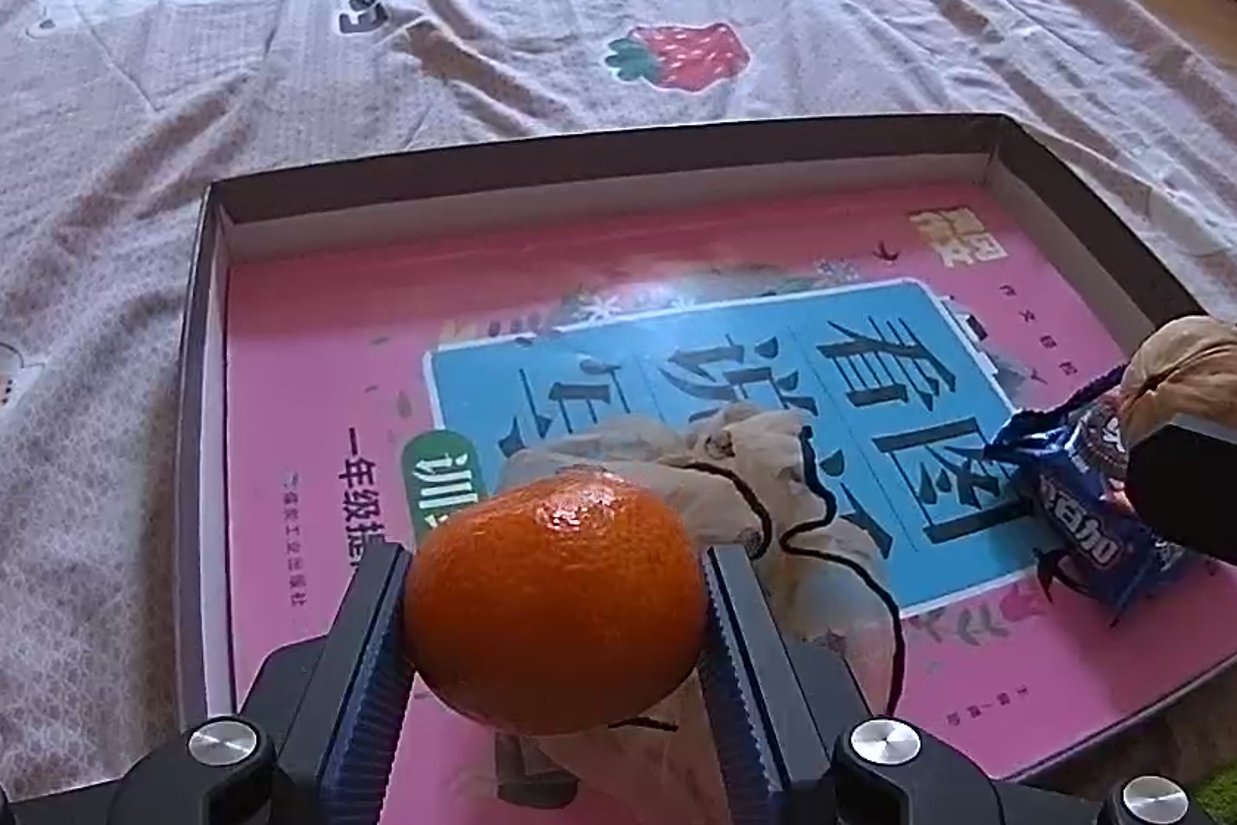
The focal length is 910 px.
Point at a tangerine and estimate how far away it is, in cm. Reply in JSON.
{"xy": [555, 600], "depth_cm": 9.9}
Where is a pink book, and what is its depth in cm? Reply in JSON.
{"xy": [343, 383], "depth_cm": 25.0}
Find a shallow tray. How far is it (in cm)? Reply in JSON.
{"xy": [203, 383], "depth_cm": 22.5}
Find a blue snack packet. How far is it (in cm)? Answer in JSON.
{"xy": [1094, 519], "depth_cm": 20.1}
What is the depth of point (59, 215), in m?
0.28
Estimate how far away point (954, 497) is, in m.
0.23
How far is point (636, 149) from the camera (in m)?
0.30
